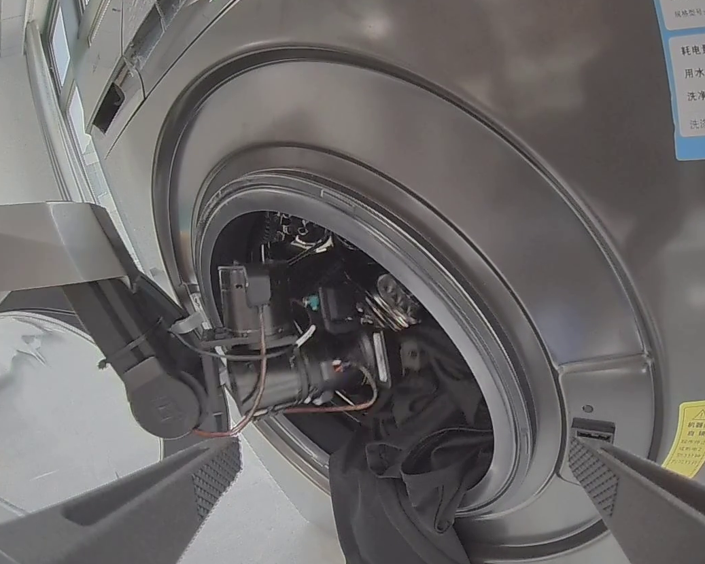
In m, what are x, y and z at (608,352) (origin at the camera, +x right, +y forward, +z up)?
(0.103, 0.121, -0.030)

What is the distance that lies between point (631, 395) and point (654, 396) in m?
0.01

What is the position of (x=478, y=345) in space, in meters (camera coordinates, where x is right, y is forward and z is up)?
(0.059, 0.160, -0.031)

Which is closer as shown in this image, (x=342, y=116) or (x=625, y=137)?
(x=625, y=137)

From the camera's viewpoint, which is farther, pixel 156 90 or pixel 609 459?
pixel 156 90

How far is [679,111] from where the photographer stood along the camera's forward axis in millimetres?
67

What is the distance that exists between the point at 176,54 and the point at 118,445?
1329mm

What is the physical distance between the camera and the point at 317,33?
129 millimetres

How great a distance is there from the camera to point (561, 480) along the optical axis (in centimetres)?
17.4

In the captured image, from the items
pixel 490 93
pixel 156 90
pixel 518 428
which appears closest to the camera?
pixel 490 93

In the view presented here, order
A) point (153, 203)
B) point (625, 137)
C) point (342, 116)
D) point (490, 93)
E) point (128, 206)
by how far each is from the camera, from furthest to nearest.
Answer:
point (128, 206), point (153, 203), point (342, 116), point (490, 93), point (625, 137)

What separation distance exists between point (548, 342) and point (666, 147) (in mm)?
95

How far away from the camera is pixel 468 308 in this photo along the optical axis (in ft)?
0.51

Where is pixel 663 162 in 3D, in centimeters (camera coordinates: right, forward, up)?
(9.1, 7.7, 3.5)

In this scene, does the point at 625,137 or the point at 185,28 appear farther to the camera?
the point at 185,28

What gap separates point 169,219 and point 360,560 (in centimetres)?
40.5

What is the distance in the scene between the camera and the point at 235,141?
207 mm

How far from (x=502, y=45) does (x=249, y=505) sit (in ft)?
2.95

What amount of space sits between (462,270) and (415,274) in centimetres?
2.2

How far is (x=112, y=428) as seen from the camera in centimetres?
116.6

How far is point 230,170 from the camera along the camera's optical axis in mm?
228

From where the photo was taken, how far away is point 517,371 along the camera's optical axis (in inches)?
6.19

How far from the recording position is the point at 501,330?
0.506 ft
